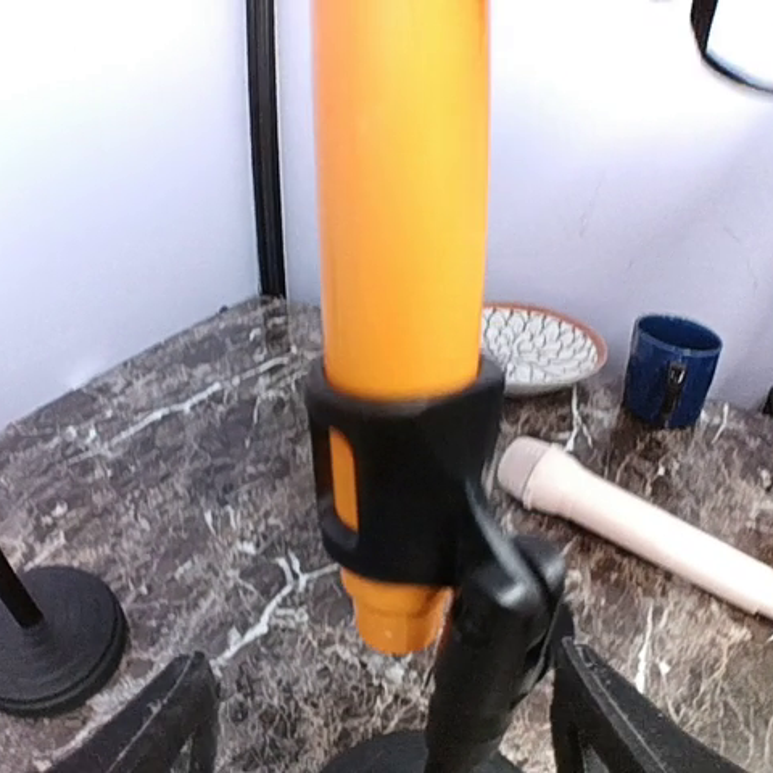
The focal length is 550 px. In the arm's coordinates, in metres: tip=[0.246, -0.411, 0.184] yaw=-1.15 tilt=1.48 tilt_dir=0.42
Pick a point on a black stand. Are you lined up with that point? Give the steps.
Black stand: pixel (47, 636)
Spot straight below the gripper: below the picture
Gap right in the picture ≈ -0.192 m
Gap up in the picture ≈ 0.104 m
Picture right, in the arm's axes = (cos(yaw), sin(yaw)) = (cos(-1.15), sin(-1.15)) = (0.408, -0.913)
Picture up, in the arm's axes = (-sin(yaw), cos(yaw)) = (0.913, 0.408)
Move = gap right · picture right + gap up · picture up = -0.192 · (0.408, -0.913) + 0.104 · (0.913, 0.408) = (0.017, 0.218) m
Target = tip + move = (0.246, -0.411) + (0.017, 0.218) = (0.263, -0.193) m
Distance to move = √(0.017² + 0.218²) = 0.219 m
Lined up (within 0.02 m)? 0.219 ≥ 0.02, so no
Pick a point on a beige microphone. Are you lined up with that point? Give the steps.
Beige microphone: pixel (540, 474)
Spot straight below the gripper: below the picture
Gap right in the picture ≈ 0.111 m
Gap up in the picture ≈ 0.236 m
Picture right, in the arm's axes = (cos(yaw), sin(yaw)) = (cos(-1.15), sin(-1.15)) = (0.408, -0.913)
Picture up, in the arm's axes = (-sin(yaw), cos(yaw)) = (0.913, 0.408)
Move = gap right · picture right + gap up · picture up = 0.111 · (0.408, -0.913) + 0.236 · (0.913, 0.408) = (0.261, -0.005) m
Target = tip + move = (0.246, -0.411) + (0.261, -0.005) = (0.507, -0.416) m
Distance to move = √(0.261² + (-0.005)²) = 0.261 m
Lined up (within 0.02 m)? 0.261 ≥ 0.02, so no
